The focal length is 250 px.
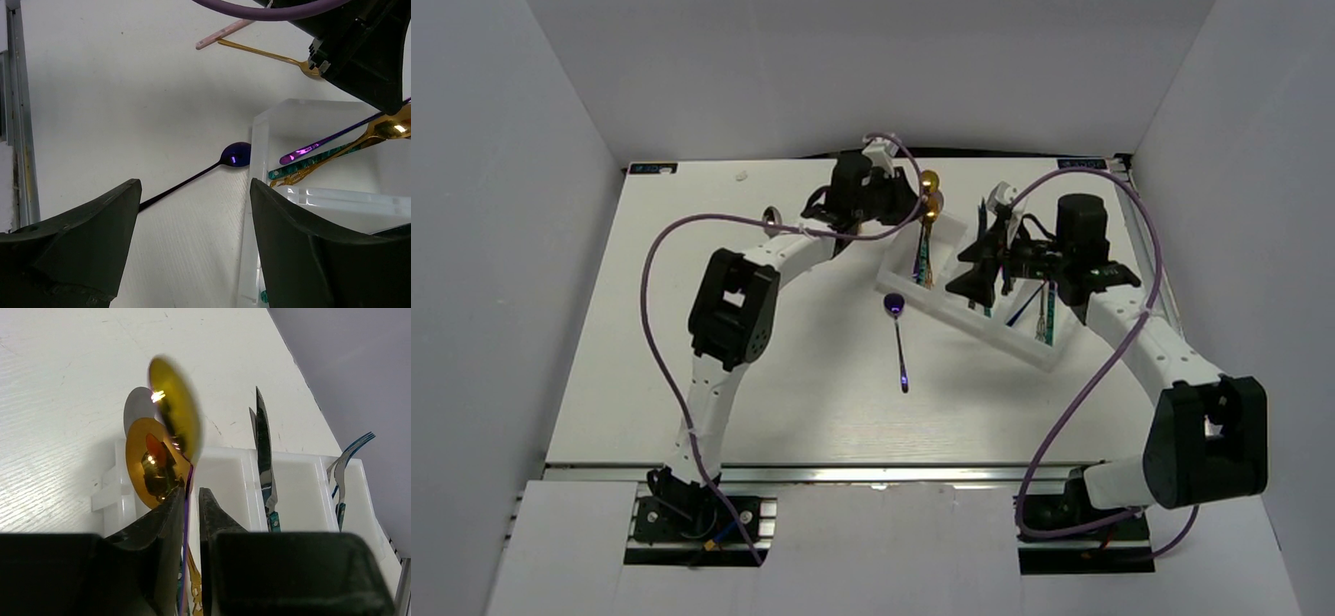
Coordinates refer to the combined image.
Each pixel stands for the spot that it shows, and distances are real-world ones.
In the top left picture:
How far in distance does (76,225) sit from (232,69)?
15.89 inches

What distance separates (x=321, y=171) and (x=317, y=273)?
12.08 inches

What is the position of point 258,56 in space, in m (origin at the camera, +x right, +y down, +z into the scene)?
(0.093, -0.177, 0.437)

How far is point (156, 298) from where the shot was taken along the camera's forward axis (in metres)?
0.308

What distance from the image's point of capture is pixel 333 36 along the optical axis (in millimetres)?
202

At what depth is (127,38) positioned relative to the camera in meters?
0.502

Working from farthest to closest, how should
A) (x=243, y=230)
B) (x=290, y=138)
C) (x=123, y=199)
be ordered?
(x=290, y=138), (x=243, y=230), (x=123, y=199)

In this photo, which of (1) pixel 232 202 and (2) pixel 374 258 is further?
(1) pixel 232 202

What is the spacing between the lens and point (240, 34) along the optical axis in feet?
1.520

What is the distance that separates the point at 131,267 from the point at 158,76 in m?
0.316

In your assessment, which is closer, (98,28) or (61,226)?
(61,226)

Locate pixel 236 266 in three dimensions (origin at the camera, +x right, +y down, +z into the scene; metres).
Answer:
(0.039, 0.135, 0.310)

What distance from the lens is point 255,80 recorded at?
1.367ft

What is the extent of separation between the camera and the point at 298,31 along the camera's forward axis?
44.7 cm

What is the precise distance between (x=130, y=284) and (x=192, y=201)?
0.431 feet

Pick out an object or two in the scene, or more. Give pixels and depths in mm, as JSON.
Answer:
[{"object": "white tray", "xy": [258, 144], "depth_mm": 329}]

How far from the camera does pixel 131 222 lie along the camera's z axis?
133 mm

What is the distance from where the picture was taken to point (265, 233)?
116 millimetres
